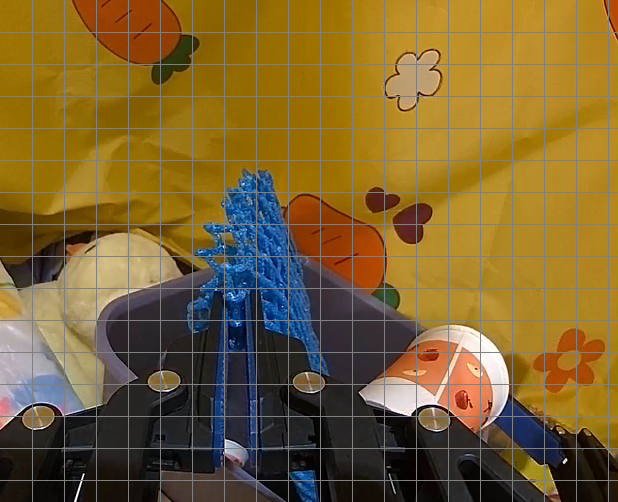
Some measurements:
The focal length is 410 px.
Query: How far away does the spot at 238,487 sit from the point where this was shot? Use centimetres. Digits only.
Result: 15.4
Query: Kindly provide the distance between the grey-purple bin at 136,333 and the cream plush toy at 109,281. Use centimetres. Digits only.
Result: 11.4
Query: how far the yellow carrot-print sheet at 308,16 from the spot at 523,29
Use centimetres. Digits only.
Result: 24.2
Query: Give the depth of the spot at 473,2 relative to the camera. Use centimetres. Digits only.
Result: 32.3
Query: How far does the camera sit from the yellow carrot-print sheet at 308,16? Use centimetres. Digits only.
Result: 40.7
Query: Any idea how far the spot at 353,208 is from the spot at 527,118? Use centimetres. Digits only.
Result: 20.7
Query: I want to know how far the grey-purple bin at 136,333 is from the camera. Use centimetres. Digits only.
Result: 23.5
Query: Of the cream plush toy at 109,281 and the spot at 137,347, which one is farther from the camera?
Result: cream plush toy at 109,281
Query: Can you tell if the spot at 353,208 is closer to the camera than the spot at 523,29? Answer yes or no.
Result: no
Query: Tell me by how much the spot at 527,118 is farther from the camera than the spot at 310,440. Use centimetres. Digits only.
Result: 26.0
